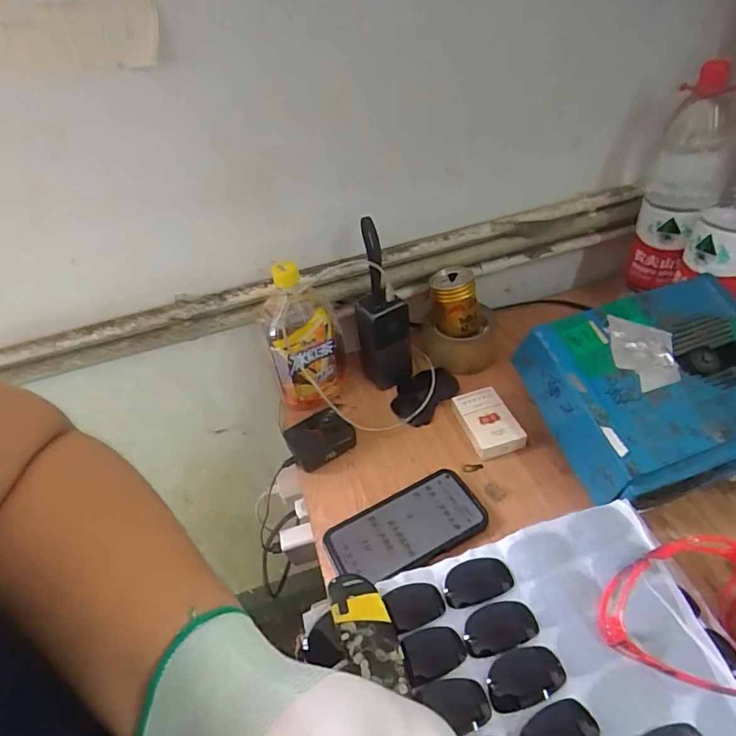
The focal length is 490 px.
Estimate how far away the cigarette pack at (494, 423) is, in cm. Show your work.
Edge pixels: (472, 391), (507, 454)
Physical size across the line of sight ≈ 8.7 cm
Size in pixels = sqrt((507 - 472)^2 + (454 - 391)^2) = 72 px
Distance = focal length * physical size / size in pixels = 490 * 8.7 / 72 = 59.2 cm
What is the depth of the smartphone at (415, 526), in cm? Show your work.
Edge pixels: (334, 569), (474, 494)
Physical size across the line of sight ≈ 16.6 cm
Size in pixels = sqrt((474 - 334)^2 + (569 - 494)^2) = 159 px
Distance = focal length * physical size / size in pixels = 490 * 16.6 / 159 = 51.2 cm
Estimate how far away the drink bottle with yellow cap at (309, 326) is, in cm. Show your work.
Edge pixels: (281, 261), (321, 403)
Physical size across the line of sight ≈ 18.4 cm
Size in pixels = sqrt((321 - 281)^2 + (403 - 261)^2) = 148 px
Distance = focal length * physical size / size in pixels = 490 * 18.4 / 148 = 60.9 cm
